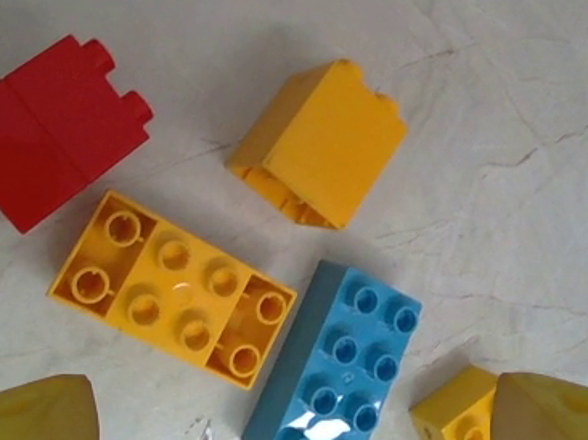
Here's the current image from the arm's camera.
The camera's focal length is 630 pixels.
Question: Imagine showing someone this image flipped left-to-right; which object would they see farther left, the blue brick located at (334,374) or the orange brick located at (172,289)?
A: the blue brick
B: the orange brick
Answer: A

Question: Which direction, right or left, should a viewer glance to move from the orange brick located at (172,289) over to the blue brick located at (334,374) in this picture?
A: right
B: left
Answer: A

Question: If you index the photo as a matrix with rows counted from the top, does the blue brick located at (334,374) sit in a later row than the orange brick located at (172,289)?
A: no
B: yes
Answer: B

